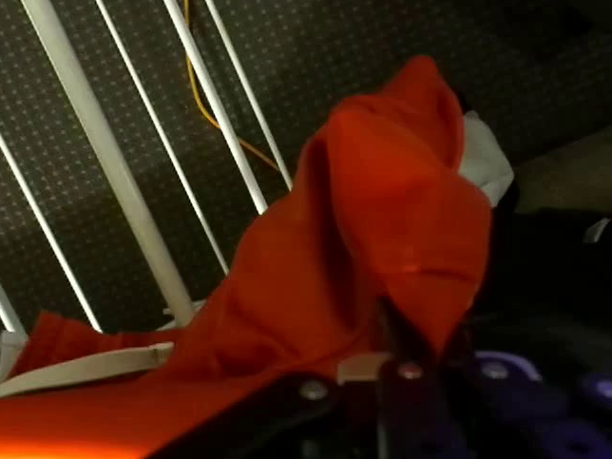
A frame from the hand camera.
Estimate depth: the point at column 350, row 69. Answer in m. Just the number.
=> 1.26
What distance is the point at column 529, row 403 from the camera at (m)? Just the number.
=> 0.12
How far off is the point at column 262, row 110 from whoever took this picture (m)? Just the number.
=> 1.28
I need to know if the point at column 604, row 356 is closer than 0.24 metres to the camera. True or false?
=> false
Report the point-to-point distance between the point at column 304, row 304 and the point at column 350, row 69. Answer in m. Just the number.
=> 1.13
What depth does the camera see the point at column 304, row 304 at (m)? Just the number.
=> 0.18
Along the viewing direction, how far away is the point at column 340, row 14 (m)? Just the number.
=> 1.25
